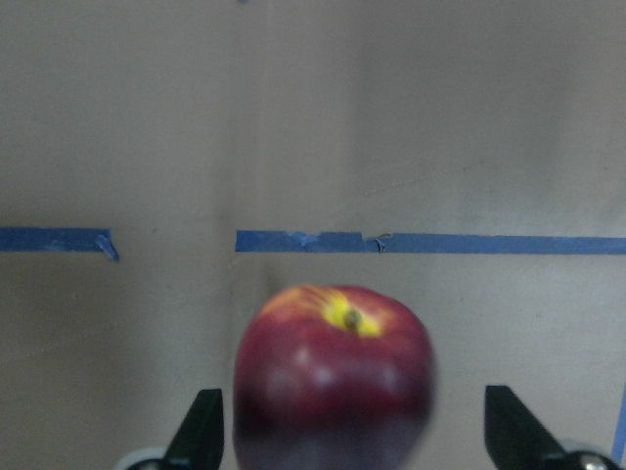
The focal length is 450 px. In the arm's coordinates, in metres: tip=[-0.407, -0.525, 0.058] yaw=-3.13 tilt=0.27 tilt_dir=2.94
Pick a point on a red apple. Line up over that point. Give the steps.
Red apple: pixel (335, 369)
Spot straight below the gripper: (326, 362)
Offset right in the picture: about 0.004 m
Offset up in the picture: about -0.004 m
Picture right, in the arm's axes = (cos(yaw), sin(yaw)) = (cos(-3.13), sin(-3.13)) = (-1.000, -0.012)
Picture up, in the arm's axes = (-sin(yaw), cos(yaw)) = (0.012, -1.000)
Move = offset right * picture right + offset up * picture up = 0.004 * (-1.000, -0.012) + (-0.004) * (0.012, -1.000) = (-0.004, 0.004) m
Target = tip + move = (-0.407, -0.525) + (-0.004, 0.004) = (-0.411, -0.521) m
Distance to move = sqrt((-0.004)^2 + 0.004^2) = 0.006 m
Lined up before moving (within 0.02 m)? 0.006 < 0.02, so yes
